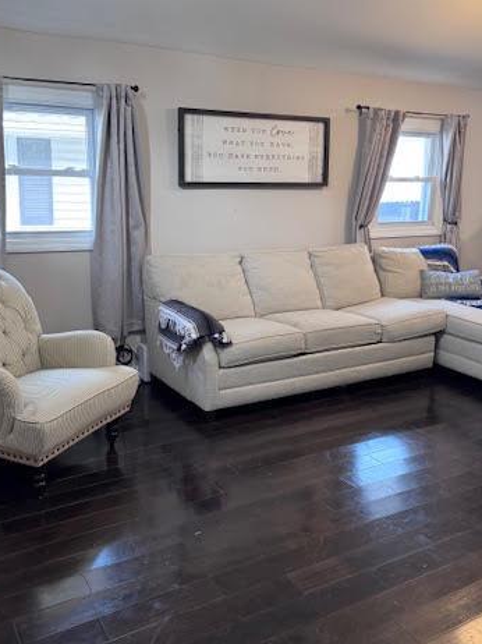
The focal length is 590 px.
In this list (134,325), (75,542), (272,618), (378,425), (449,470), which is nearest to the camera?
(272,618)

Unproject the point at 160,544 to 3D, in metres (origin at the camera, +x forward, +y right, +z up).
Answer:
(2.35, -0.31, -0.87)

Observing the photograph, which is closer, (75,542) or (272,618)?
(272,618)

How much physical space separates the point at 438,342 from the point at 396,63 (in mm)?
2291

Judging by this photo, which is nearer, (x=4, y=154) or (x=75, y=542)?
(x=75, y=542)

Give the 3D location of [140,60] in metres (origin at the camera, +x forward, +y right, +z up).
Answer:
(3.93, -0.68, 1.75)

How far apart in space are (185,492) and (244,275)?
1.93m

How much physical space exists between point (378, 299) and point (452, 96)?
220cm

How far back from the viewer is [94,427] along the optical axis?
2915 millimetres

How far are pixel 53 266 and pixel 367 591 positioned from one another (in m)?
2.81

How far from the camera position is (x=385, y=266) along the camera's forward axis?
4.85 m

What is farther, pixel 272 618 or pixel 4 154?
pixel 4 154

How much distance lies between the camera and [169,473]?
2922 mm

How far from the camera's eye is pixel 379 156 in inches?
195

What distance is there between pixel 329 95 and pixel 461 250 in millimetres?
2188

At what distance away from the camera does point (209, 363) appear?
11.3 feet

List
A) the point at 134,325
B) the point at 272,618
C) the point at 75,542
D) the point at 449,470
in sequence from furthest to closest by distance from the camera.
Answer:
the point at 134,325 → the point at 449,470 → the point at 75,542 → the point at 272,618

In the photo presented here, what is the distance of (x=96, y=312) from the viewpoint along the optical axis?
159 inches

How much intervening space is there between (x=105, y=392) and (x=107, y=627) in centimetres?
120

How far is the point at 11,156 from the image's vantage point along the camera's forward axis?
12.2ft

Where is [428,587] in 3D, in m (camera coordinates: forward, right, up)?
(2.12, 0.67, -0.94)

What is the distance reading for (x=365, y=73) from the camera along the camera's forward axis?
15.9ft

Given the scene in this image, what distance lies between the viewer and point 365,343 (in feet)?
13.2
